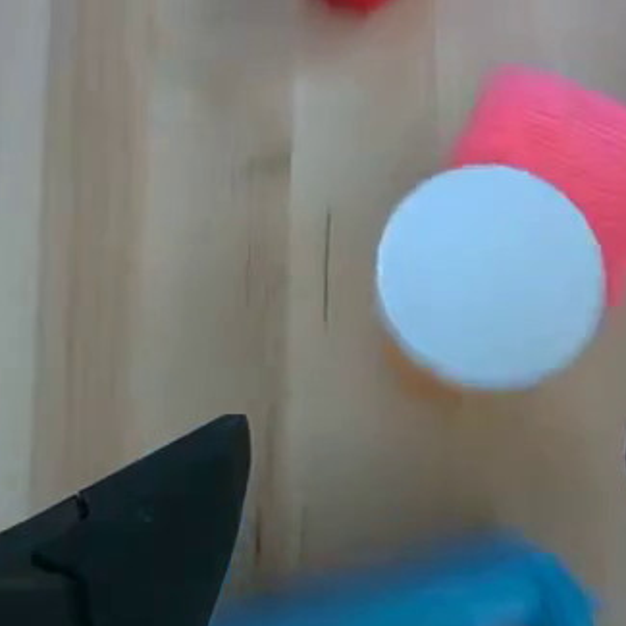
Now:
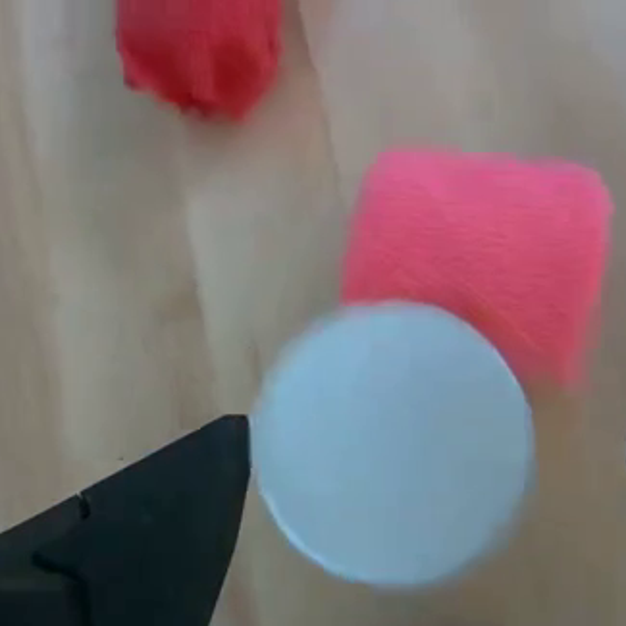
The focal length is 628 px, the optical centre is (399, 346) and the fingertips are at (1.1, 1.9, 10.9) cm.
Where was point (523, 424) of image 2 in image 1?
[594, 297]
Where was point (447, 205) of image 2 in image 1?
[553, 117]
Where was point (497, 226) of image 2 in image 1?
[587, 144]
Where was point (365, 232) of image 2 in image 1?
[482, 123]
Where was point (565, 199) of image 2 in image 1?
out of view
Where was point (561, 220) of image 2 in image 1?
out of view
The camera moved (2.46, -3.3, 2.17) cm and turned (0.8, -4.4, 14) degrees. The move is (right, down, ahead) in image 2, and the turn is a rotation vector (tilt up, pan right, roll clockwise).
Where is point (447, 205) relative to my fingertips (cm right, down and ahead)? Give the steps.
Match in image 1: (553, 117)
Lens distortion: small
Corrected for the turn = (553, 117) rotated by (-0.8, 4.4, -14) degrees = (543, 86)
Parallax in y = 86 - 205 = -119 px
Pixels from centre = 86 - 346 = -260 px
Depth = (focal length · move down - pixels from centre · move ahead) / parallax = (628 · (-3.3) - (-260) · 2.17) / (-119) = (-2072.4 - (-564.2)) / (-119) = -1508.2 / (-119) = 12.7 cm
Right of the camera = (x - centre x) · depth / focal length = (447 - 399) · 12.7 / 628 = 1.0 cm
Down from the camera = (y - centre y) · depth / focal length = (205 - 346) · 12.7 / 628 = -2.9 cm
From the fingertips = (right, down, depth) - fingertips = (1.0, -2.9, 12.7) - (1.1, 1.9, 10.9) = (-0.1, -4.8, 1.8) cm
Would the fingertips close on that exact spot? no
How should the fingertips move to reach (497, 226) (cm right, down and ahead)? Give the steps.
Match in image 1: (587, 144)
Lens distortion: small
Corrected for the turn = (587, 144) rotated by (-0.8, 4.4, -14) degrees = (584, 103)
Parallax in y = 103 - 226 = -123 px
Pixels from centre = 103 - 346 = -243 px
Depth = (focal length · move down - pixels from centre · move ahead) / parallax = (628 · (-3.3) - (-243) · 2.17) / (-123) = (-2072.4 - (-527.31)) / (-123) = -1545.09 / (-123) = 12.6 cm
Right of the camera = (x - centre x) · depth / focal length = (497 - 399) · 12.6 / 628 = 2.0 cm
Down from the camera = (y - centre y) · depth / focal length = (226 - 346) · 12.6 / 628 = -2.4 cm
From the fingertips = (right, down, depth) - fingertips = (2.0, -2.4, 12.6) - (1.1, 1.9, 10.9) = (0.9, -4.3, 1.7) cm
Would the fingertips close on that exact spot? no
